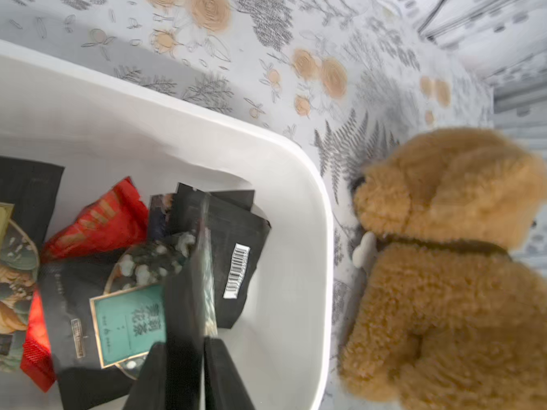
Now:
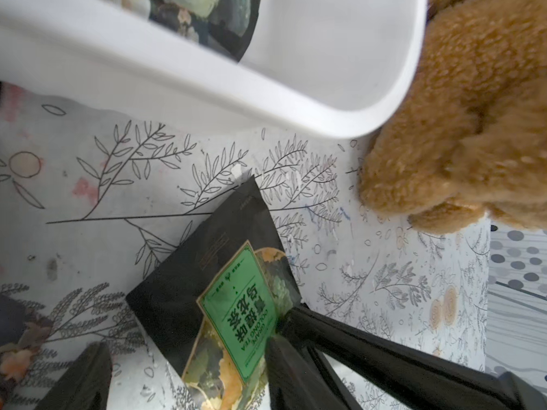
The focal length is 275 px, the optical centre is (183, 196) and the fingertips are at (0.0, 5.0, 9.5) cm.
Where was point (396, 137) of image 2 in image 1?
[359, 345]
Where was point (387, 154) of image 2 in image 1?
[354, 356]
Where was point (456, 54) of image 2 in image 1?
[400, 291]
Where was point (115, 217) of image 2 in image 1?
out of view
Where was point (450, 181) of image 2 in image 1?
[395, 392]
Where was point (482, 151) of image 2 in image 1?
[409, 387]
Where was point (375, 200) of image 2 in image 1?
[349, 387]
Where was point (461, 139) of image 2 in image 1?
[401, 364]
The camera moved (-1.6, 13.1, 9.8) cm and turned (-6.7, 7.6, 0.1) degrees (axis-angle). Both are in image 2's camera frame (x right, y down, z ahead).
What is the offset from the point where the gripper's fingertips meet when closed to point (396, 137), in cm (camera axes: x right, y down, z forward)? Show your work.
Match in image 1: (359, 345)
Lens distortion: small, but non-square pixels can throw off triangulation
Estimated depth ≈ 18.2 cm
Right of the camera ≈ 14.1 cm
Down from the camera ≈ -3.7 cm
Offset = (right, down, depth) - fingertips = (14.1, -3.7, 18.2) - (0.0, 5.0, 9.5) = (14.1, -8.7, 8.7) cm
Between the fingers? no
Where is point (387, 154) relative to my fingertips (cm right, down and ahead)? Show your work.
Match in image 1: (354, 356)
Lens distortion: small, but non-square pixels can throw off triangulation
Estimated depth ≈ 18.3 cm
Right of the camera = (x - centre x) × depth / focal length = (387 - 183) × 18.3 / 275 = 13.6 cm
Down from the camera = (y - centre y) × depth / focal length = (154 - 196) × 18.3 / 275 = -2.8 cm
Offset = (right, down, depth) - fingertips = (13.6, -2.8, 18.3) - (0.0, 5.0, 9.5) = (13.6, -7.8, 8.8) cm
Between the fingers? no
